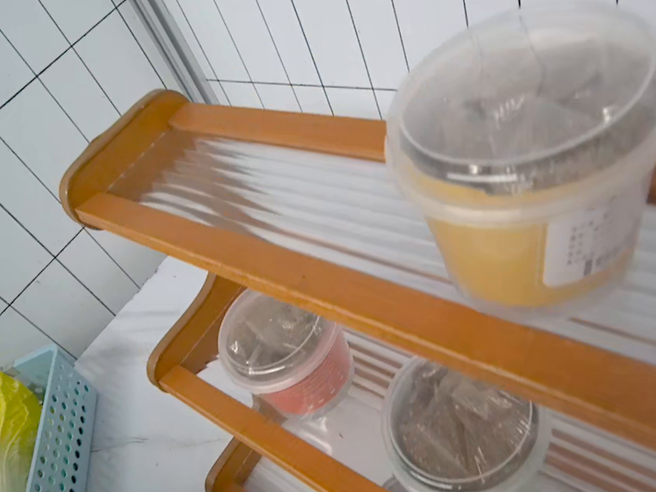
<question>What's the distance from my viewpoint to the spot at column 27, row 110?</question>
<answer>27.7 inches</answer>
<question>distance camera the spot at column 97, row 110</question>
<answer>30.3 inches</answer>
<question>Could you estimate how far the spot at column 89, row 277 is from the camera?</question>
<answer>31.3 inches</answer>
<question>I want to know how far the spot at column 570, row 207 is from the camera.</question>
<answer>4.9 inches</answer>
<question>Find which of the spot at column 120, row 312 and the spot at column 172, row 224 lies farther from the camera.</question>
<answer>the spot at column 120, row 312</answer>
